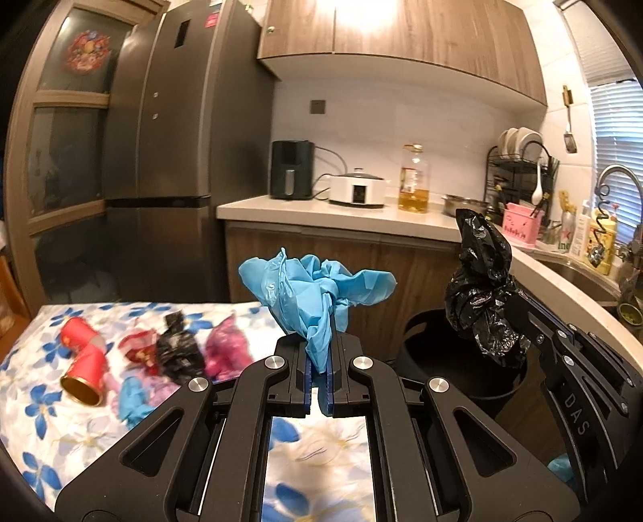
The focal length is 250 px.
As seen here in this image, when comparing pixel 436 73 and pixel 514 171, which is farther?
pixel 514 171

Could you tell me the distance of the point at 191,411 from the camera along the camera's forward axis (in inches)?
2.02

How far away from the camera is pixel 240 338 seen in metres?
0.292

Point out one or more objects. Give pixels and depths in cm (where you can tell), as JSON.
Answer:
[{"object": "crumpled blue glove", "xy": [314, 293], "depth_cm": 10.5}, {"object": "cooker", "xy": [358, 191], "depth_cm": 104.5}, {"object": "blue scrap", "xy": [130, 402]}, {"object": "tall fridge", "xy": [177, 161], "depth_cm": 75.4}, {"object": "red paper cup", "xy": [82, 374]}, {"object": "floral tablecloth", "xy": [60, 434]}]

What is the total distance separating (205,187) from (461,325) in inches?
35.62

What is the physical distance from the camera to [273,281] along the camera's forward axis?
3.89 inches

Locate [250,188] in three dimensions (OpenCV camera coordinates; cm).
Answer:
(-35.0, -34.5, 118.1)

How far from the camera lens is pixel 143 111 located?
705 millimetres

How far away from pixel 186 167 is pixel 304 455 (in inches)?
35.63

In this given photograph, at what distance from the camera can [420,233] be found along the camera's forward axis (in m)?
0.813

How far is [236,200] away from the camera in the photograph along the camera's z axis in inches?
41.84

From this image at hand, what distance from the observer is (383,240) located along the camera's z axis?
0.862 meters

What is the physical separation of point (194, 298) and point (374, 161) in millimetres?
1158

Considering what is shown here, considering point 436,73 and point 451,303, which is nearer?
point 451,303

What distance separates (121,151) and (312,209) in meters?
0.956

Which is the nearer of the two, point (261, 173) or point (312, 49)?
point (312, 49)

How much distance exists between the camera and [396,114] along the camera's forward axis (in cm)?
118.6

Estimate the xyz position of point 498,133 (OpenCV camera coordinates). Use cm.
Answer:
(111.6, -76.1, 108.0)
